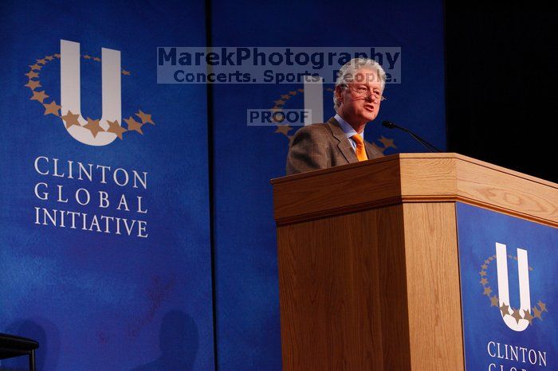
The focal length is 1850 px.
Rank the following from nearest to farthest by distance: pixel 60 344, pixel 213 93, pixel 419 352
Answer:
pixel 419 352, pixel 60 344, pixel 213 93

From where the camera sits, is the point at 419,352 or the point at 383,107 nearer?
the point at 419,352

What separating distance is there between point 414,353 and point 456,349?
14 cm

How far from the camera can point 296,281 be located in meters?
5.59

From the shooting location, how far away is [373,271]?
5.21 metres

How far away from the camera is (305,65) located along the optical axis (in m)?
9.88

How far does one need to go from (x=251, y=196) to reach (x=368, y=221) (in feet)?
13.7

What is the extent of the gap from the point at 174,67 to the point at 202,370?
1589mm

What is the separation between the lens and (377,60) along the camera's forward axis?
32.9 feet

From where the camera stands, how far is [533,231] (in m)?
5.59

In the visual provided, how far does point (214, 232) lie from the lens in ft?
30.4

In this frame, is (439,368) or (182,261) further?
(182,261)

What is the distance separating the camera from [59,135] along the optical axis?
28.2 feet

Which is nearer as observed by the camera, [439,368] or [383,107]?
[439,368]

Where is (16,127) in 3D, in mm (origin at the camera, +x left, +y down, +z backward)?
(1195, -263, -8398)

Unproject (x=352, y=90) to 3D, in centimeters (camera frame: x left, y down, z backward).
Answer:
(-29, -37, -724)

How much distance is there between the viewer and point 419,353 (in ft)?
16.3

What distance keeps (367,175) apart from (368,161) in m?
0.05

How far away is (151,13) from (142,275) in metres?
1.48

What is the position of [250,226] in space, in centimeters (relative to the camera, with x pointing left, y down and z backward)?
(14, 21, -935)

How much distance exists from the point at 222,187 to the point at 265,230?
0.31m

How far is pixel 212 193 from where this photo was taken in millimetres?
9375

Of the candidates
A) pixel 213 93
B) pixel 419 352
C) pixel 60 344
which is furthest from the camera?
pixel 213 93
